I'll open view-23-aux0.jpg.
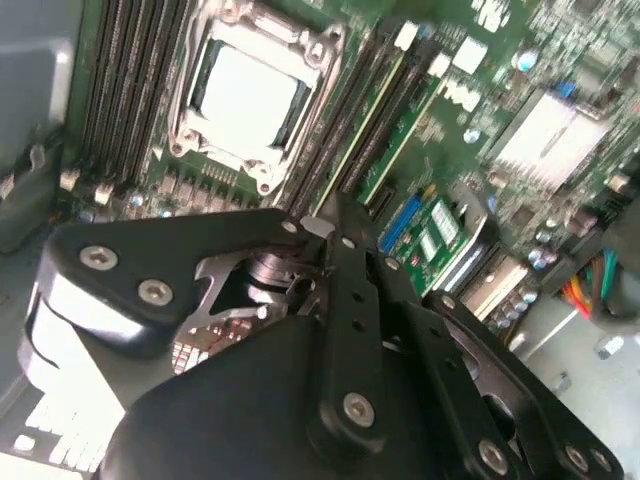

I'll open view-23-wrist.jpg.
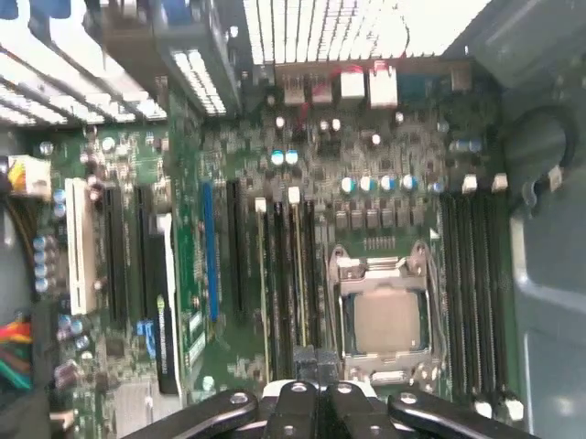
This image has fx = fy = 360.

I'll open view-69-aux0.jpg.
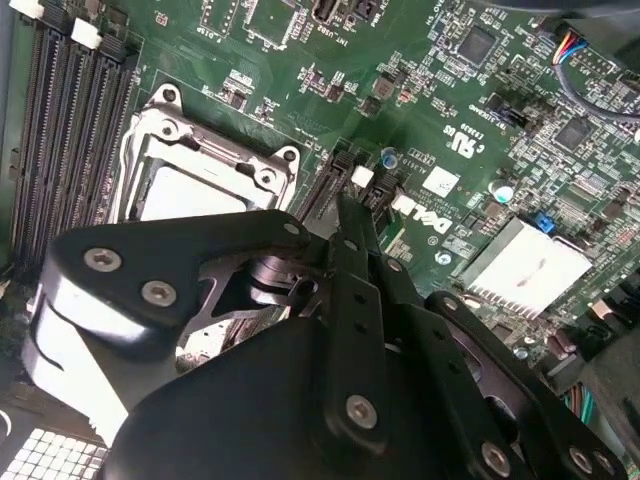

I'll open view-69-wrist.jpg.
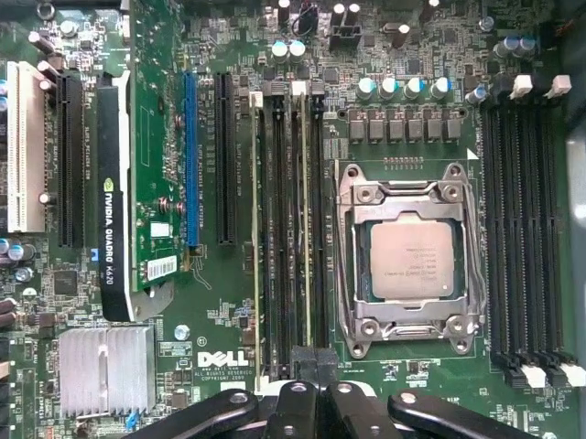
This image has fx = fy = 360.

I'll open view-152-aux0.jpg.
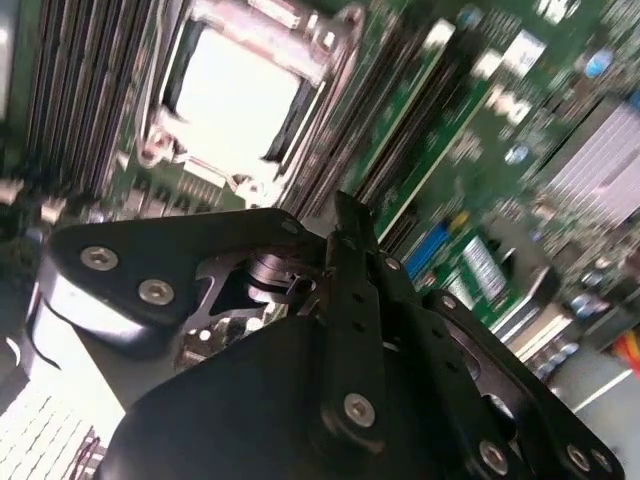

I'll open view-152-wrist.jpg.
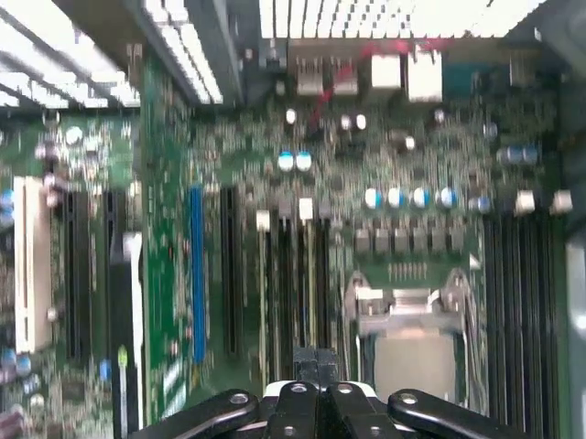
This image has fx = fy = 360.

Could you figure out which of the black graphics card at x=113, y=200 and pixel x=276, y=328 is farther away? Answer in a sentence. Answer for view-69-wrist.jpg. Between the black graphics card at x=113, y=200 and pixel x=276, y=328, the one lying at greater depth is pixel x=276, y=328.
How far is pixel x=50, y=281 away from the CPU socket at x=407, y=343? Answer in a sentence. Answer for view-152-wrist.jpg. distance from pixel x=50, y=281 to the CPU socket at x=407, y=343 is roughly 19.3 cm
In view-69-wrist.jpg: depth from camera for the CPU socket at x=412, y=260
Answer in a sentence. Looking through the camera, the CPU socket at x=412, y=260 is about 18.8 cm away.
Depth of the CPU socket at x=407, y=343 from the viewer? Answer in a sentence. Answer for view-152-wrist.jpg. The z-distance from the camera to the CPU socket at x=407, y=343 is 19.3 cm.
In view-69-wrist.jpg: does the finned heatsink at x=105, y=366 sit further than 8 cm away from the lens yes
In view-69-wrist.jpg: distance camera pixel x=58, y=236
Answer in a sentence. The range from the camera to pixel x=58, y=236 is 18.4 cm.
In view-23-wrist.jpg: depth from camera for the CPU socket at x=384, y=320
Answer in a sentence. The distance between the lens and the CPU socket at x=384, y=320 is 24.0 cm.
